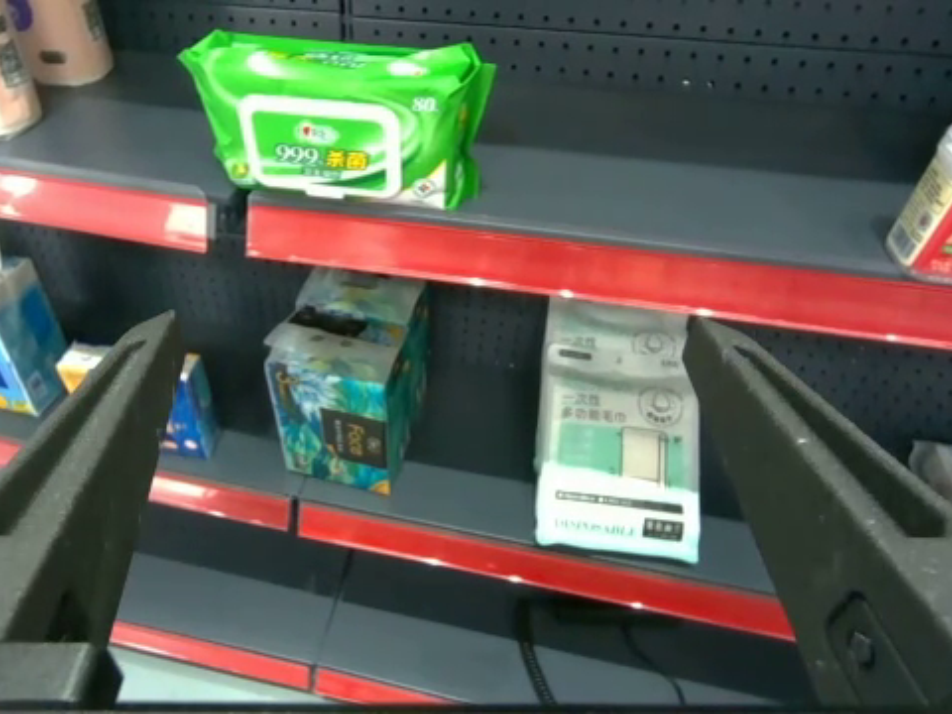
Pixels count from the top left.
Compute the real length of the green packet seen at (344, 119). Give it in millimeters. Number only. 187
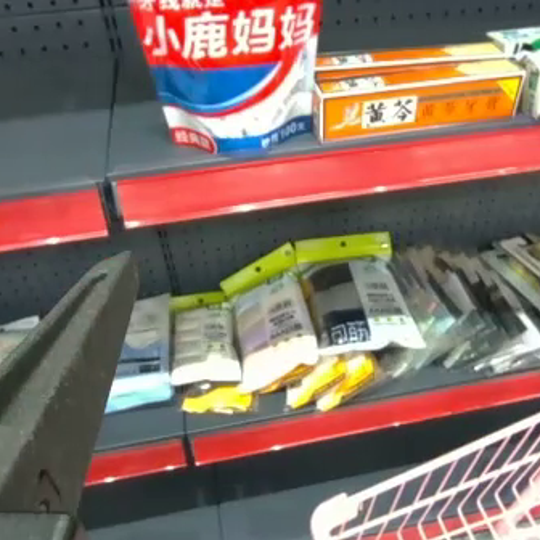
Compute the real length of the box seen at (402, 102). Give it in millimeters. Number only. 190
